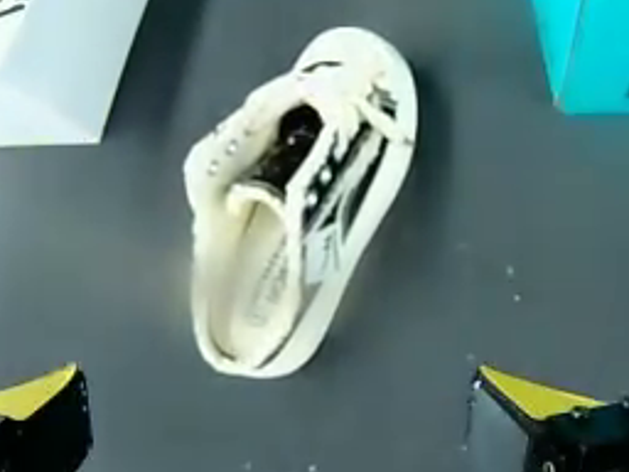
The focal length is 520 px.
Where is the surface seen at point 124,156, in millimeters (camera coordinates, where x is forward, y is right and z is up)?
(451, -175, 72)

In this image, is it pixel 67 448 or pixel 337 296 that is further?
pixel 337 296

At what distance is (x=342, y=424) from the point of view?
0.335 metres

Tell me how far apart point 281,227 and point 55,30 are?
270 millimetres

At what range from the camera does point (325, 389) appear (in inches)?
13.57

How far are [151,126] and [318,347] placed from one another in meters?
0.253

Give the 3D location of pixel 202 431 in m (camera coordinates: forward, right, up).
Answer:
(0.359, -0.080, -0.145)

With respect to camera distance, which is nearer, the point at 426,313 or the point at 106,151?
the point at 426,313

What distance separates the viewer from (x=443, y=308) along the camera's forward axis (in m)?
0.337

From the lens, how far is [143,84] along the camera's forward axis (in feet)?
1.546

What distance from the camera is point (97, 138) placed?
465 millimetres

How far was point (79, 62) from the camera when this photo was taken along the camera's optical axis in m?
0.429

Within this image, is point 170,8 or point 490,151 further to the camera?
point 170,8

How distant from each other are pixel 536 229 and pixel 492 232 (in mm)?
31

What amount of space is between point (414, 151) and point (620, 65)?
0.163m

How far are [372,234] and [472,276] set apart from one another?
0.077m

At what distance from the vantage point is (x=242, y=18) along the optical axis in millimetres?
459

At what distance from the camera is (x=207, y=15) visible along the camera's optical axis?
1.553ft

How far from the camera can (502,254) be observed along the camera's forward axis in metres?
0.336

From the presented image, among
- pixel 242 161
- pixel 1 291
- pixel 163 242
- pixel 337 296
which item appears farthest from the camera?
pixel 1 291

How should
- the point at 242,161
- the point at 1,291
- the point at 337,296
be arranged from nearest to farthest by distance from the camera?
1. the point at 242,161
2. the point at 337,296
3. the point at 1,291

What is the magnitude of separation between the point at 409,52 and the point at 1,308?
45.2 centimetres

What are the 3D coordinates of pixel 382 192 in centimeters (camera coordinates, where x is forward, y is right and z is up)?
(35.2, 4.6, 2.9)
